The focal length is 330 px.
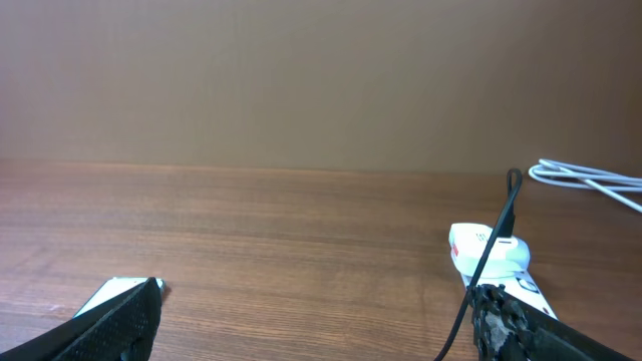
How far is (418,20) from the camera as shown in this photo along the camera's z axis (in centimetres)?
52.3

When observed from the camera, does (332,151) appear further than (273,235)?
Yes

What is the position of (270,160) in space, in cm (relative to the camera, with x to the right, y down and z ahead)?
(-9.6, -3.8, 65.7)

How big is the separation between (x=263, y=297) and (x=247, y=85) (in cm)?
39.8

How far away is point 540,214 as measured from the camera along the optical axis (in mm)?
486

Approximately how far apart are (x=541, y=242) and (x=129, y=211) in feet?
1.96

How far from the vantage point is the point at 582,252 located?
1.320 ft

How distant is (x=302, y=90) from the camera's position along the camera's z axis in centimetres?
59.1

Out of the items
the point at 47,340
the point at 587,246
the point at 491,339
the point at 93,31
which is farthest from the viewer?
the point at 93,31

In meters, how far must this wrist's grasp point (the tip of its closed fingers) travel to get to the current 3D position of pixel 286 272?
0.30

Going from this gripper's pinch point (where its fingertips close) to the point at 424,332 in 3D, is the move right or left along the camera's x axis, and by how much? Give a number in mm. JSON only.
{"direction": "right", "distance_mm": 100}

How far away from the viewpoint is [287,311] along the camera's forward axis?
327mm

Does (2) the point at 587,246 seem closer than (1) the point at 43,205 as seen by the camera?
Yes

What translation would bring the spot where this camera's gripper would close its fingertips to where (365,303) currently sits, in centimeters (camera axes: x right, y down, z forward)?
(4.9, 9.3, 24.0)

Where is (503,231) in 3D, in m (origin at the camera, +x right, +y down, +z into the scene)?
(0.195, 0.054, 0.340)

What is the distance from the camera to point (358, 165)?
0.64m

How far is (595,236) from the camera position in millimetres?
432

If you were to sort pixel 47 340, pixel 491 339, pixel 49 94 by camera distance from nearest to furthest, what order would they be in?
pixel 47 340 < pixel 491 339 < pixel 49 94

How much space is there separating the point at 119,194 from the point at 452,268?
54.3 centimetres

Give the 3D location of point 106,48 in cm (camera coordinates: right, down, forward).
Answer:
(-39.1, -24.3, 59.6)

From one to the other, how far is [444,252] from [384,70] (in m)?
0.32

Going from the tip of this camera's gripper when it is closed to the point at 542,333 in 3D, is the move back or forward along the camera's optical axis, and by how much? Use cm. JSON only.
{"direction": "back", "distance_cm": 2.7}

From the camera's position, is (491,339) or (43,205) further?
(43,205)

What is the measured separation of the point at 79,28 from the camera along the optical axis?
585 mm

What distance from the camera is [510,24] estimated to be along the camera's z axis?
0.51 metres

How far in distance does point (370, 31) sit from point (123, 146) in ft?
1.79

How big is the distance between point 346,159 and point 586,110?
1.388 feet
